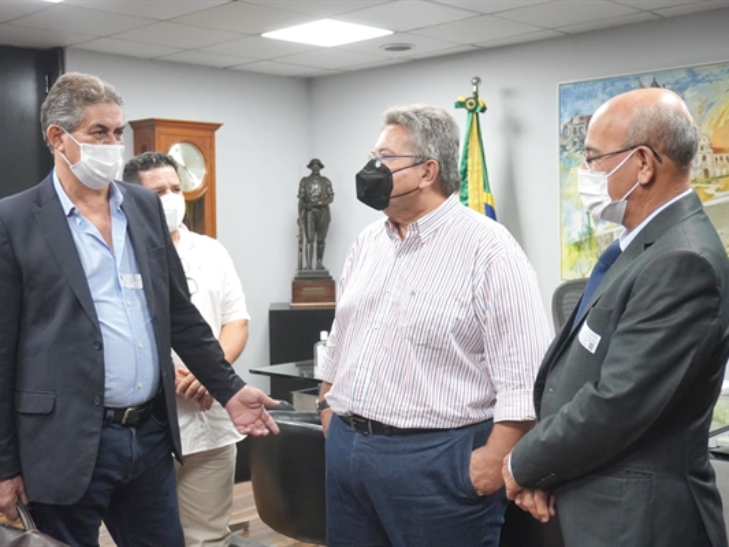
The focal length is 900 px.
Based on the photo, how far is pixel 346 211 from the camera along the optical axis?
669 cm

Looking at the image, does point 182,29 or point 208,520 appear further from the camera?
point 182,29

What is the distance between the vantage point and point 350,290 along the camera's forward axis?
7.10 ft

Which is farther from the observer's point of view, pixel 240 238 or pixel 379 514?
pixel 240 238

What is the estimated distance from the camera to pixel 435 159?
2.06 m

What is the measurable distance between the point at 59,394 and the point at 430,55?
14.9 ft

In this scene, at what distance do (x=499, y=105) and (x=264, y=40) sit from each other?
1.53 metres

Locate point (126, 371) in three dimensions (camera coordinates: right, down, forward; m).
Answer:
(-0.51, 0.21, 1.92)

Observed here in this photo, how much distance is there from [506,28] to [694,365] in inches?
155

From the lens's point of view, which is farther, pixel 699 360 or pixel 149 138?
pixel 149 138

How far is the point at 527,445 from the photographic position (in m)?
1.60

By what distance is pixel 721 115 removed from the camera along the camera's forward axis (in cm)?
475

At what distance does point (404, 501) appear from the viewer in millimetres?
1894

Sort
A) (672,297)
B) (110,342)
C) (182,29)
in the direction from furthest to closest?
1. (182,29)
2. (110,342)
3. (672,297)

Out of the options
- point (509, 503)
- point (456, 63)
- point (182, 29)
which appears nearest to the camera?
point (509, 503)

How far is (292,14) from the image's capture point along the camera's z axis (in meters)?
4.64

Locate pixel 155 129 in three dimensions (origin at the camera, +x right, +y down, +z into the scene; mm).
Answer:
(-1264, -872, 5456)

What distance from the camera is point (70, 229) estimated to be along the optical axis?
191cm

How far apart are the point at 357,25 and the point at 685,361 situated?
385cm

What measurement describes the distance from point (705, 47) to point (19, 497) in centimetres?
424

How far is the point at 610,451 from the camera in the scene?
1.51m

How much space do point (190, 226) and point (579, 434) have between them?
178 inches

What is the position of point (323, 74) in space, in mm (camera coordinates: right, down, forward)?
(-304, -1475, 6698)
